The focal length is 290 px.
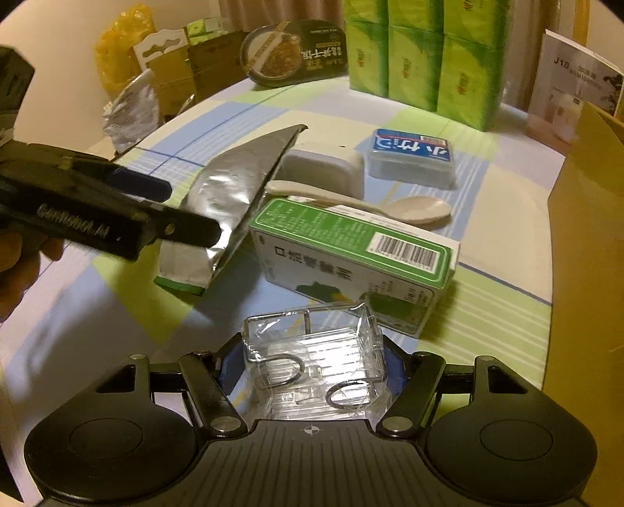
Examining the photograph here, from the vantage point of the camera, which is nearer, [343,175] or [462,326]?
[462,326]

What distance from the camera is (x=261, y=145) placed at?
233 mm

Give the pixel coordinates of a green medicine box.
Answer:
(351, 254)

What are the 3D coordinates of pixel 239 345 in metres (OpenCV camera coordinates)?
(-0.031, 0.032, 0.120)

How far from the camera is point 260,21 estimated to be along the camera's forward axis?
1228 mm

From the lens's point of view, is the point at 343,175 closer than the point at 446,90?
Yes

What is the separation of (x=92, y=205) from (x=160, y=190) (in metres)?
0.112

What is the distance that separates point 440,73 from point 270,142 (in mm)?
277

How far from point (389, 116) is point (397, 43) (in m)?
0.120

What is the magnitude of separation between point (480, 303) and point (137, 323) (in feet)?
0.823

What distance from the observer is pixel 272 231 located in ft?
0.536

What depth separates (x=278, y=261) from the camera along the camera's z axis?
0.181 meters

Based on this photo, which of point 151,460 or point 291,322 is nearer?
point 151,460

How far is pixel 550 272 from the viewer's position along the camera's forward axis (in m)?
0.185

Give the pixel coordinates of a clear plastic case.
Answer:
(314, 363)

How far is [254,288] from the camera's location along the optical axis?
0.669ft

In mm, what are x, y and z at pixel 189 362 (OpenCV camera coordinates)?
(-38, 29, 82)

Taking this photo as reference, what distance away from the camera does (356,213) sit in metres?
0.169

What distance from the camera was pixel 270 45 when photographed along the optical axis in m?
0.402
